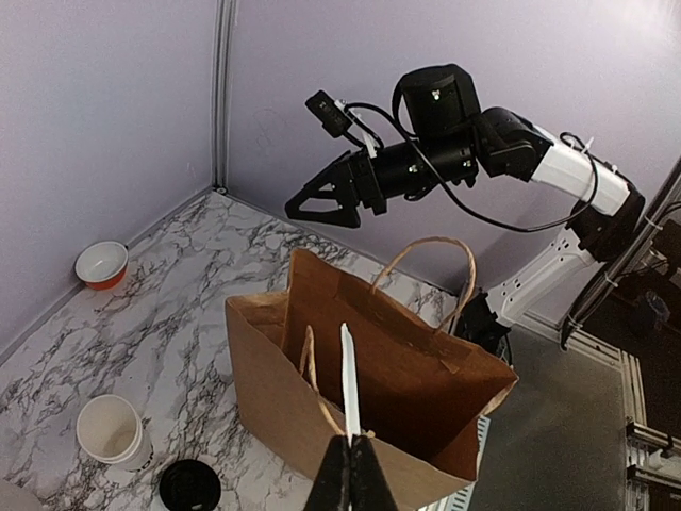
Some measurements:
Query: Can you tell how far the surface at x=586, y=383 is from the camera?
Result: 67.7 cm
Query: Can you tell how far the surface at x=96, y=83 is from the camera?
Result: 48.7 cm
Query: Can you tell how far the surface at x=477, y=355 is from the camera?
Result: 31.3 cm
Query: Can you tell how far the surface at x=519, y=256 is from the camera?
Result: 73.8 cm
Query: Can you tell how far the surface at x=640, y=182 is from the camera?
Result: 52.7 cm
Query: Can you tell how far the surface at x=105, y=384 is from the camera?
Result: 49.3 cm
Query: Report the point-to-point distance between the surface at x=519, y=256 and the surface at x=586, y=383.
Result: 34.9 cm
Query: Is the surface at x=102, y=345 more distant from the camera than 41 cm?
Result: yes
